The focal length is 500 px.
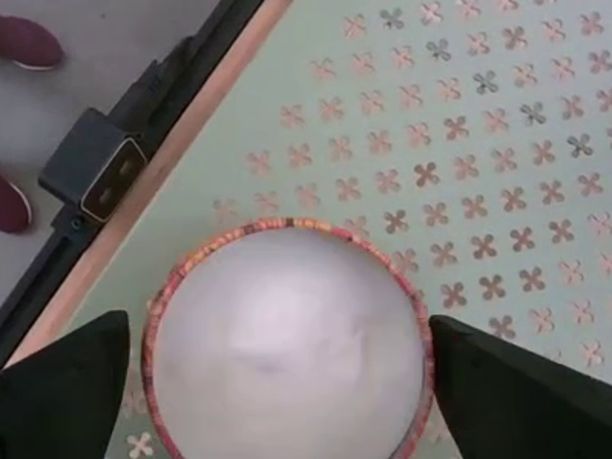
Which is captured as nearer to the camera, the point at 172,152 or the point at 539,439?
the point at 539,439

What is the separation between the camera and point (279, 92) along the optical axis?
142mm

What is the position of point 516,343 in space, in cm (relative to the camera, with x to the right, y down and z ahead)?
(5.6, 3.1, 14.3)

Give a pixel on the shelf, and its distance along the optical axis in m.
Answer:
[539, 140], 0.151 m

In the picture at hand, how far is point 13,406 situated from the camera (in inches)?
2.31

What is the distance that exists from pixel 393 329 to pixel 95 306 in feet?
0.26

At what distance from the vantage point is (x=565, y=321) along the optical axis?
0.14m

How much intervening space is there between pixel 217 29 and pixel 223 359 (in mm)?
259

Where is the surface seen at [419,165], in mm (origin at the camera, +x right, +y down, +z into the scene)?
(30, -18, 144)

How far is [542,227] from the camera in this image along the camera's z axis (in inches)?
5.81

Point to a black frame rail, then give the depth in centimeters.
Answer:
[155, 140], 28.1 centimeters

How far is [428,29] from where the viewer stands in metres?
0.15

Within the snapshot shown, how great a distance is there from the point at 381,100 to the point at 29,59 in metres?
1.12

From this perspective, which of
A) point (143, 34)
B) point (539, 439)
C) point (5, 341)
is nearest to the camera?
point (539, 439)

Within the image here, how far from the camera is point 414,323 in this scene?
3.80 inches

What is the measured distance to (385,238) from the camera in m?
0.14

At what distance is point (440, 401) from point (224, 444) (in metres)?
0.04

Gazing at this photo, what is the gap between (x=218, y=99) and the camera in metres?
0.29
